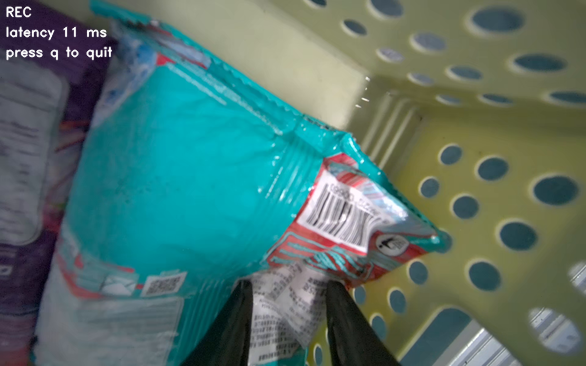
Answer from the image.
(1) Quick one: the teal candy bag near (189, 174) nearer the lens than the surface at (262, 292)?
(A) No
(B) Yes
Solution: B
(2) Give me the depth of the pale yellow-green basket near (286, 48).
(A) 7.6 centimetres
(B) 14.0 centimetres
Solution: A
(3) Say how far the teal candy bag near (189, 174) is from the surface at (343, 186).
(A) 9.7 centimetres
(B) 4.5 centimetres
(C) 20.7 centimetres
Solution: B
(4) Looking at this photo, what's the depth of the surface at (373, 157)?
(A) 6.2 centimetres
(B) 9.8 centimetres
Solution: B
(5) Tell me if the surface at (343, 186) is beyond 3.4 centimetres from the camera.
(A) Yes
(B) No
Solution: A
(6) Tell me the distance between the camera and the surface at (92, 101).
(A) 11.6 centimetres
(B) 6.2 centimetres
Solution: B
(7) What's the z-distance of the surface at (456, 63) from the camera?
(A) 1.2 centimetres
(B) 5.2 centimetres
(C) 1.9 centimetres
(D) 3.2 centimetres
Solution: B
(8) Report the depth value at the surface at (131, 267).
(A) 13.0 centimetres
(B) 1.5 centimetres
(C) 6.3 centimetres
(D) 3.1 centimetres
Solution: C
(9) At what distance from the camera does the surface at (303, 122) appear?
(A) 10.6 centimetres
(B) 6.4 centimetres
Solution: B
